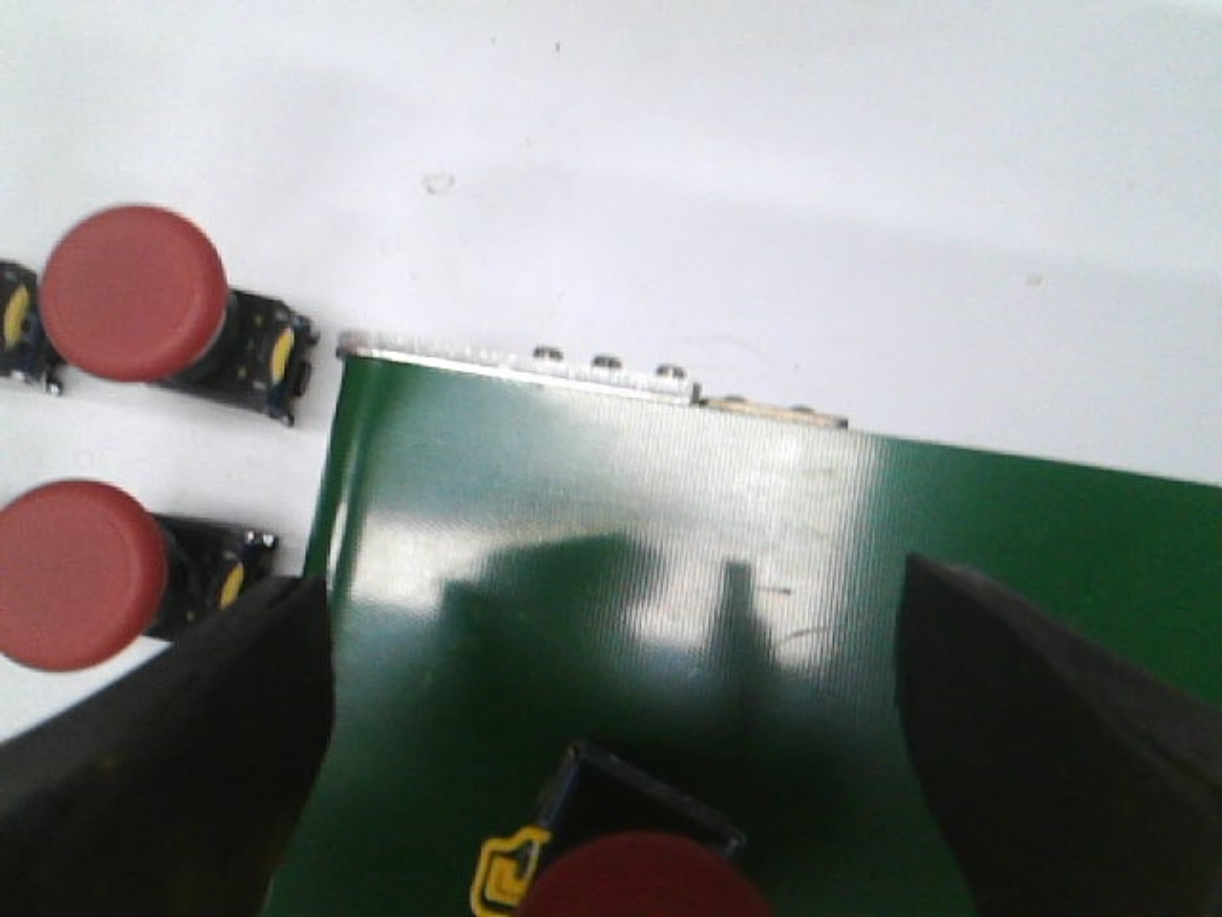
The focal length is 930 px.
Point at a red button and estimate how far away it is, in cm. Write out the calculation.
Pixel: (83, 549)
Edges: (84, 482), (84, 665)
Size in pixels = 665 - 482 = 183 px
Real size: about 3.6 cm
Distance from the camera = focal length * real size / size in pixels = 930 * 3.6 / 183 = 18.3 cm
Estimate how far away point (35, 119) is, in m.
0.281
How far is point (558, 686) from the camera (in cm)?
19.2
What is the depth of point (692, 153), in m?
0.285
